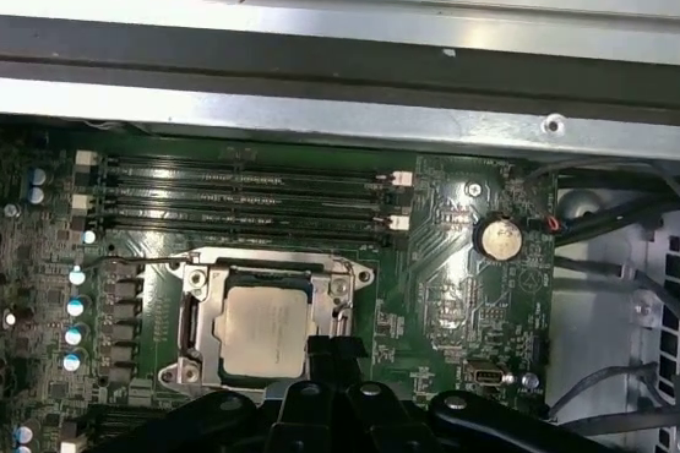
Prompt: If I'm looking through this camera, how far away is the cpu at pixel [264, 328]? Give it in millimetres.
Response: roughly 236 millimetres

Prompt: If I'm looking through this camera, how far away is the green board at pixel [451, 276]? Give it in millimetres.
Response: roughly 247 millimetres

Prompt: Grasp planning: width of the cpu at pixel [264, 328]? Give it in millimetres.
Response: roughly 46 millimetres

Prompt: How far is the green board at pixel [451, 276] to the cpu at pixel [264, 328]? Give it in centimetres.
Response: roughly 10 centimetres

